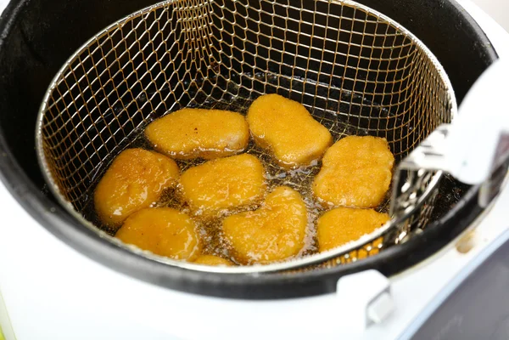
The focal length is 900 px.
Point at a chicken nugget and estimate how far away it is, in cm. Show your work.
Pixel: (198, 133)
Edges: (145, 134), (248, 133)
Apparent size = sqrt((248 - 145)**2 + (134 - 133)**2) = 103 px
Physical size ~ 5.3 cm
Distance from the camera = focal length * physical size / apparent size = 900 * 5.3 / 103 = 46.3 cm
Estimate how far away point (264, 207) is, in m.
0.430
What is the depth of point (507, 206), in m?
0.361
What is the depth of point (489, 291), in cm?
36.3
